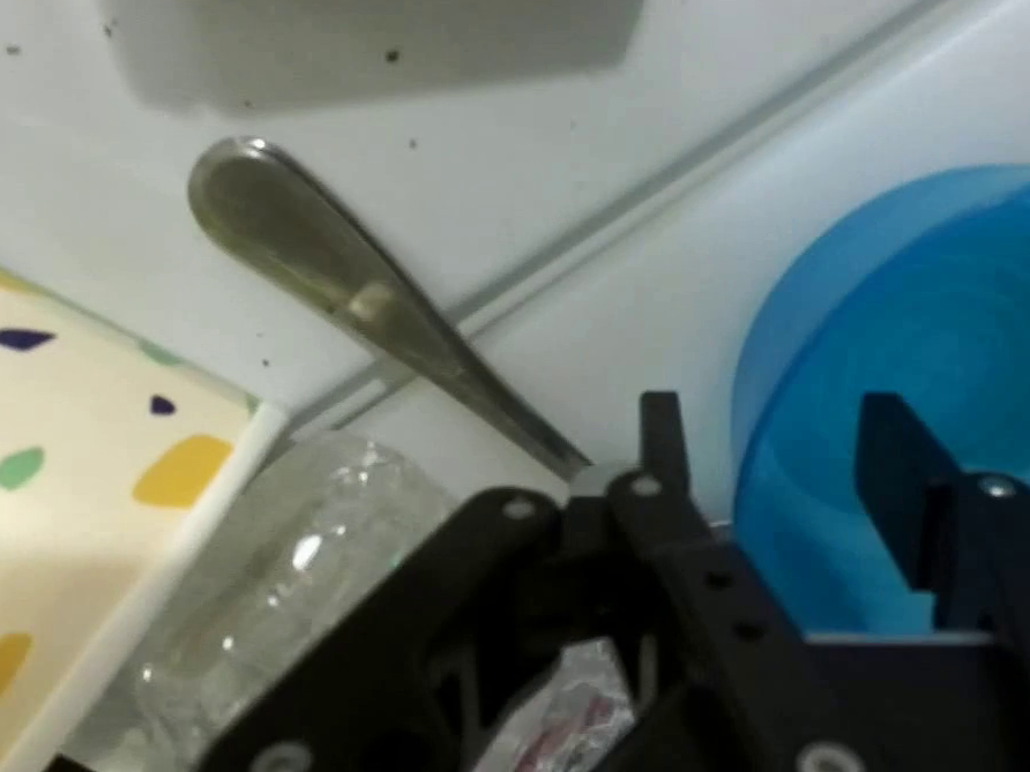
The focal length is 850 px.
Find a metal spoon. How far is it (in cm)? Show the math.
Location: (270, 216)
Edge pixels: (204, 154), (556, 473)
Span in pixels = sqrt((556 - 204)**2 + (473 - 154)**2) = 475 px
Actual span ~ 10.4 cm
Depth = focal length * actual span / span in pixels = 850 * 10.4 / 475 = 18.6 cm
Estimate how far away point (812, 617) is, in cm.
19.2
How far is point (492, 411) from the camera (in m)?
0.197
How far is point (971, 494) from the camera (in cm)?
12.4
